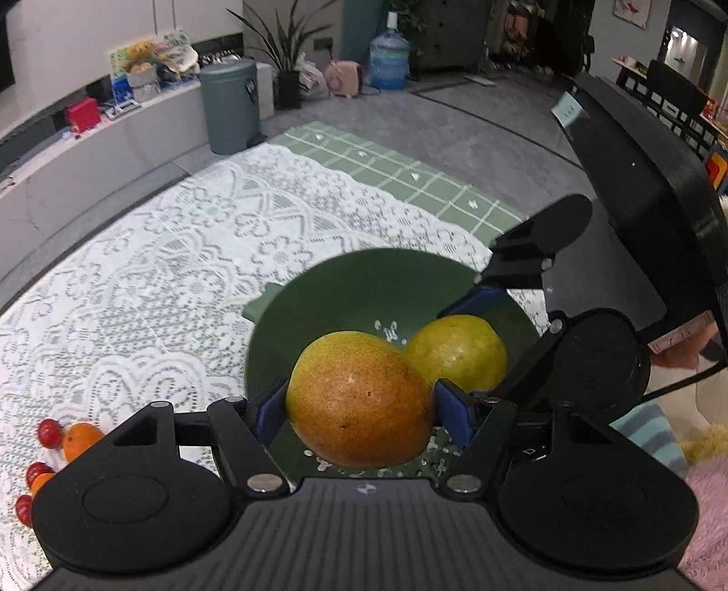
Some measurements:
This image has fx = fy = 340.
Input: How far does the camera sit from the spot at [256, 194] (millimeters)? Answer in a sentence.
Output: The spot at [256, 194] sits 430 mm from the camera.
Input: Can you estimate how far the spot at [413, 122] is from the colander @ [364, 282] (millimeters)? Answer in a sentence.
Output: Between the colander @ [364, 282] and the spot at [413, 122], the distance is 1693 mm.
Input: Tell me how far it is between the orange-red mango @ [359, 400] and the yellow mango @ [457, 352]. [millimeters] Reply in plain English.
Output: Straight-line distance, the orange-red mango @ [359, 400] to the yellow mango @ [457, 352]: 92 mm.
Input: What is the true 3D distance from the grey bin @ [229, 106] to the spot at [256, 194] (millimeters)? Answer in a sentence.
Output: The grey bin @ [229, 106] and the spot at [256, 194] are 1058 mm apart.
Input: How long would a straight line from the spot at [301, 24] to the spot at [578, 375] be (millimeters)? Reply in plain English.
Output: Straight-line distance, the spot at [301, 24] to the spot at [578, 375]: 1991 mm.
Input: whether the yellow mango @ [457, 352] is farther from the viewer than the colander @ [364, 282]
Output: No
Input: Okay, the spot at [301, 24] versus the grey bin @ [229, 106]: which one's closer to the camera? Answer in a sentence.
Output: Of the spot at [301, 24] and the grey bin @ [229, 106], the camera is closer to the grey bin @ [229, 106].
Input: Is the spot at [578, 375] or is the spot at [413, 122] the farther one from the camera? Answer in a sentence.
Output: Of the pair the spot at [578, 375] and the spot at [413, 122], the one farther out is the spot at [413, 122].
